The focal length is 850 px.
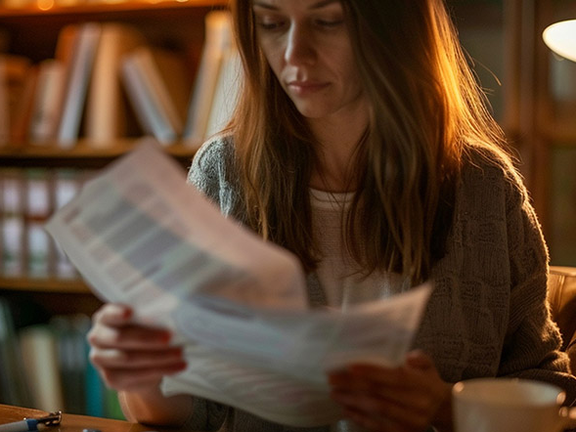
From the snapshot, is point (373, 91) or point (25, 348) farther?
point (25, 348)

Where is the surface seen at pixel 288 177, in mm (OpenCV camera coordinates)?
(1, -56, 1235)

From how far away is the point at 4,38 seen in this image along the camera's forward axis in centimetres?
267

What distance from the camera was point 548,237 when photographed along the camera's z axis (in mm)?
2054

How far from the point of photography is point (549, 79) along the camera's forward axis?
6.50ft

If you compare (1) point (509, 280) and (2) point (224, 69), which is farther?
(2) point (224, 69)

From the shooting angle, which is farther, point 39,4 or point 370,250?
point 39,4

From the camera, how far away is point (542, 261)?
1184mm

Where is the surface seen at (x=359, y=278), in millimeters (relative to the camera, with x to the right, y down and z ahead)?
(100, 87, 1199)

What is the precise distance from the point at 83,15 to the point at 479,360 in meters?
1.78

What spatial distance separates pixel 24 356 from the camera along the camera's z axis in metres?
2.49

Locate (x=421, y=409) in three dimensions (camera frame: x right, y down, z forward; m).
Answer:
(0.13, 0.19, 0.82)

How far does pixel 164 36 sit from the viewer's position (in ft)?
8.32

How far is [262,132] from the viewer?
125 cm

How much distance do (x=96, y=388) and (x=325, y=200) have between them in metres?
1.42

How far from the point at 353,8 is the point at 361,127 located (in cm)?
20

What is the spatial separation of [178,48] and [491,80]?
0.96 metres

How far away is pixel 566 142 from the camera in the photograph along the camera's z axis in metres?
2.00

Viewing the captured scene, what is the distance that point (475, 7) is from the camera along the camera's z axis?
80.9 inches

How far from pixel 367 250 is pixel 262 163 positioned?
0.66ft
